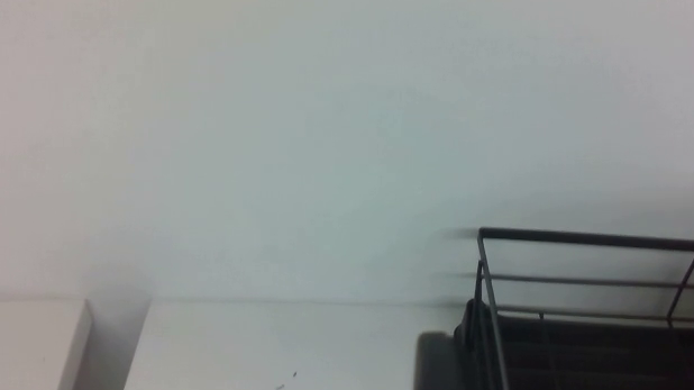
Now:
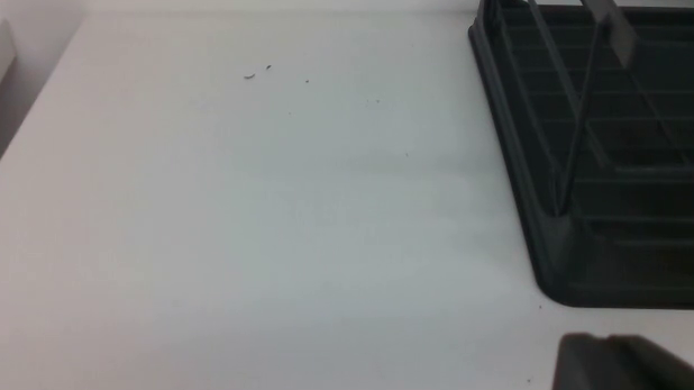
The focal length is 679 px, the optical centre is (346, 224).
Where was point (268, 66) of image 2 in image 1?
[294, 374]
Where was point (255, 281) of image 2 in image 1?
out of view
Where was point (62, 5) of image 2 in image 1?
[132, 292]
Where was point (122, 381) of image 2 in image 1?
out of view
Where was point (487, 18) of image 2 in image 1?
[468, 338]
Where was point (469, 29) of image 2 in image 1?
[455, 334]
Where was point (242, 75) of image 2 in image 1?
[273, 384]
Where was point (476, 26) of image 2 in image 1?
[460, 335]
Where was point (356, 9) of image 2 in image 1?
[366, 299]
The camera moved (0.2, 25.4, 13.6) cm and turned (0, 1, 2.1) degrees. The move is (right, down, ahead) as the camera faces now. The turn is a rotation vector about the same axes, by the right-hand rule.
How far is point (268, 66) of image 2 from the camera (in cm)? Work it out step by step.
Match in image 1: (294, 374)
Lens distortion: small
Without the rotation = (294, 374) rotated by (0, -1, -2.1) degrees = (288, 376)
Shift in y = 376 - 66 = 310 px
Pixels from centre = 376 - 224 = 152 px
Depth = (focal length × move down - pixels from centre × move ahead) / shift = (679 × 25.4 - 152 × 13.6) / 310 = (17246.6 - 2067.2) / 310 = 15179.4 / 310 = 49.0 cm
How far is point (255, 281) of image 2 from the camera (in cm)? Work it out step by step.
Match in image 1: out of view, so can't triangulate
Depth by eye ≈ 33.2 cm
